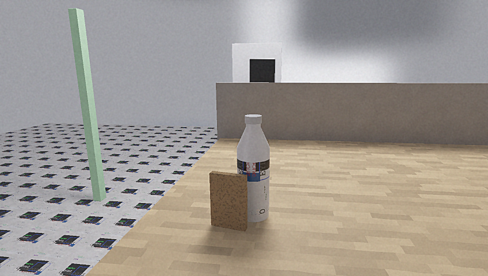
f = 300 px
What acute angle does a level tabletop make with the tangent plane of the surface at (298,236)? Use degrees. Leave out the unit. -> 0
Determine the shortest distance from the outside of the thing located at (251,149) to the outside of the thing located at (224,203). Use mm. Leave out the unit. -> 22
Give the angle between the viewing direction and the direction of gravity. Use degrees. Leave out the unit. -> 77
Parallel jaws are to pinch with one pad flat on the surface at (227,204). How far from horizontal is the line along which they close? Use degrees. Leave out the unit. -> 0
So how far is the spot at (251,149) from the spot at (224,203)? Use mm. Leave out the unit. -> 105
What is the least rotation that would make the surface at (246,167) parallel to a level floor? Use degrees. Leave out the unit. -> 90
